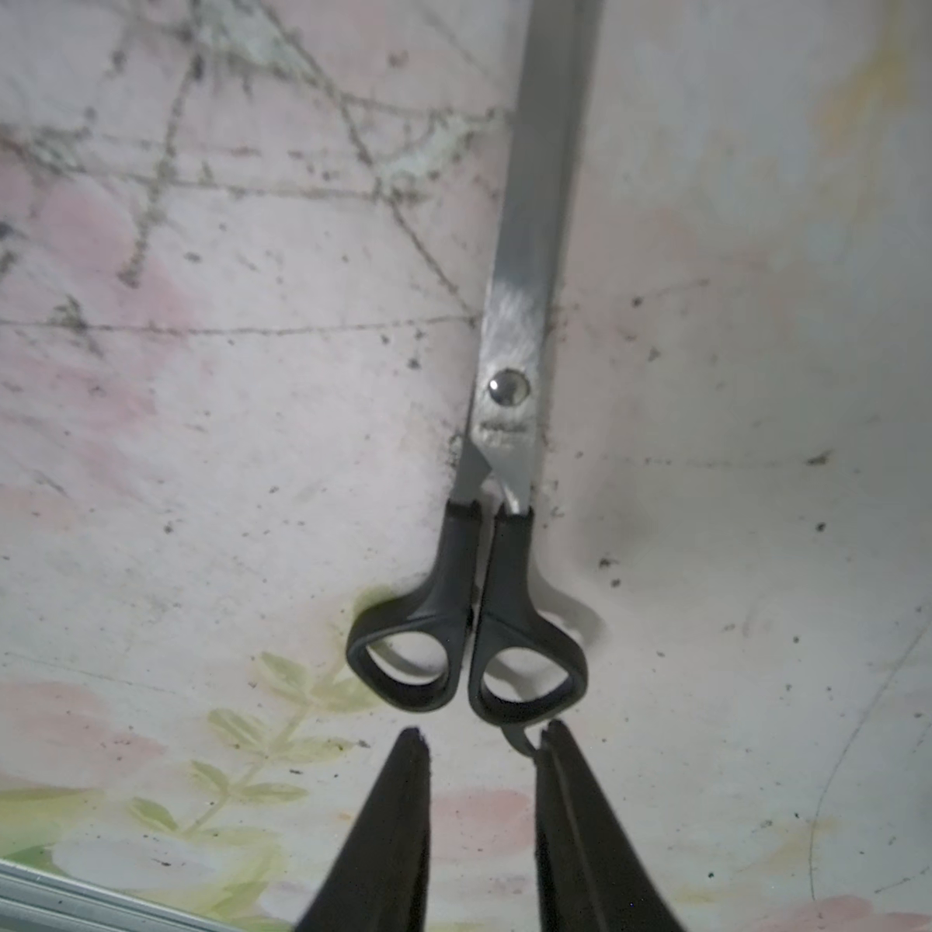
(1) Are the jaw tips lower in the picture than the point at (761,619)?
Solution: Yes.
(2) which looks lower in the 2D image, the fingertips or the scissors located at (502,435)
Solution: In the 2D image, the fingertips appear lower than the scissors located at (502,435).
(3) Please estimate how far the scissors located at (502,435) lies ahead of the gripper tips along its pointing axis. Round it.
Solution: It's 0.02 m.
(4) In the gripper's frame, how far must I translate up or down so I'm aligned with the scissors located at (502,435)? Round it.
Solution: You'd move 0.05 m up.
